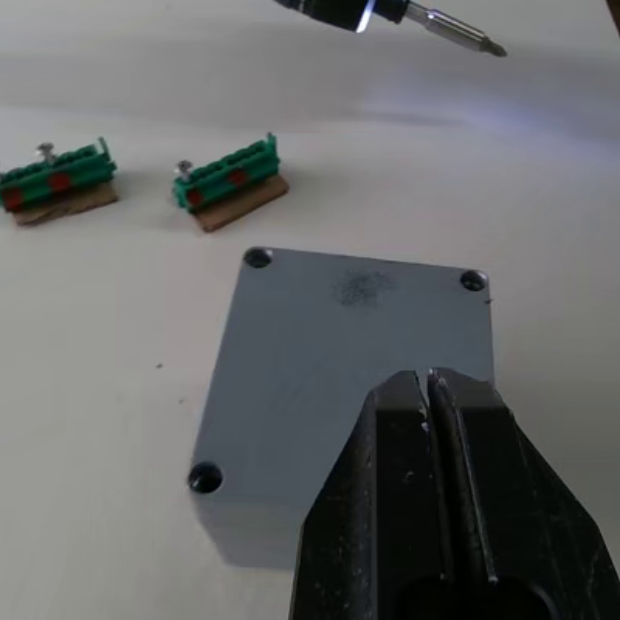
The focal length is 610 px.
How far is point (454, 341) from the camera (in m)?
0.16
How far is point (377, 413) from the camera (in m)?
0.08
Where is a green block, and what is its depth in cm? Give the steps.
Pixel: (206, 185)
Edges: (177, 199), (277, 152)
Span in pixels = sqrt((277 - 177)**2 + (199 - 152)**2) = 110 px
True span ~ 4.7 cm
Distance from the camera = focal length * true span / span in pixels = 610 * 4.7 / 110 = 26.1 cm
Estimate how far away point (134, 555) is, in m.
0.18
